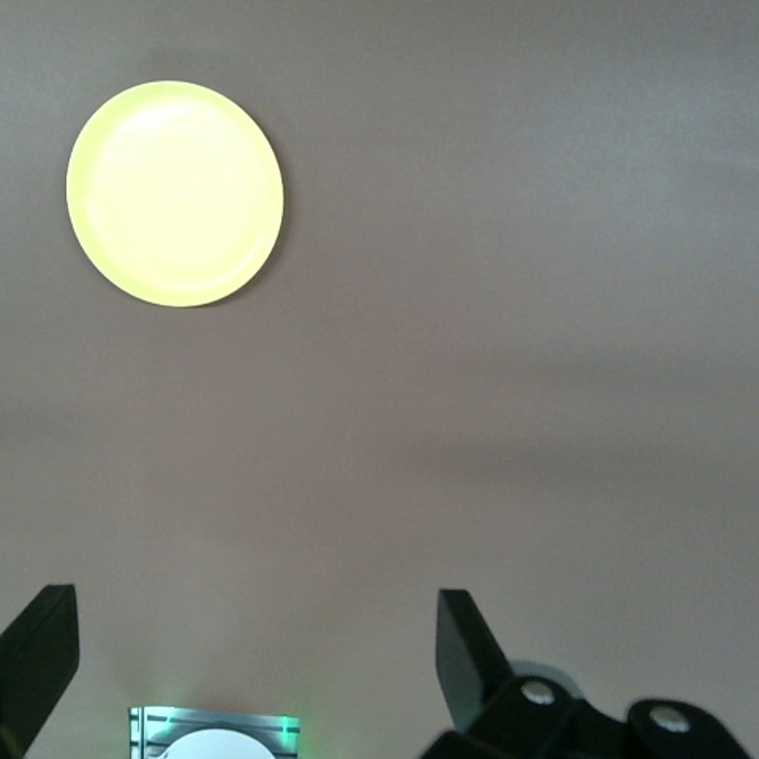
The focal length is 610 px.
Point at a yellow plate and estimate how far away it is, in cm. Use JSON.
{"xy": [176, 193], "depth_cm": 53.1}
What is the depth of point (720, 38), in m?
0.493
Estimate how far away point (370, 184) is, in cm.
52.9
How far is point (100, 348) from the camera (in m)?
0.572
